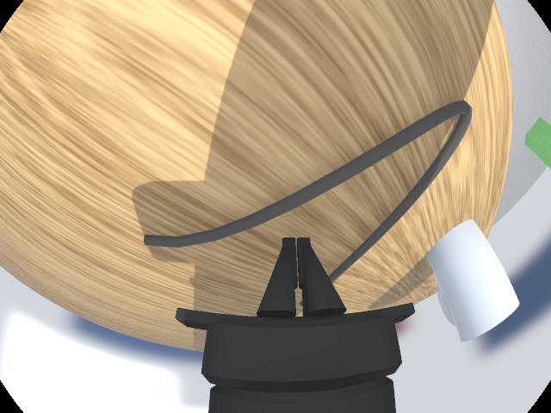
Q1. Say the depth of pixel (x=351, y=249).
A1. 14.1 cm

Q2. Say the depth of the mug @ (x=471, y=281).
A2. 11.2 cm

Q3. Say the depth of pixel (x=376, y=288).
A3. 22.1 cm

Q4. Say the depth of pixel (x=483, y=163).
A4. 9.1 cm

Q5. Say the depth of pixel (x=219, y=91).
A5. 6.0 cm

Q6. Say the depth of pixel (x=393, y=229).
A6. 12.9 cm

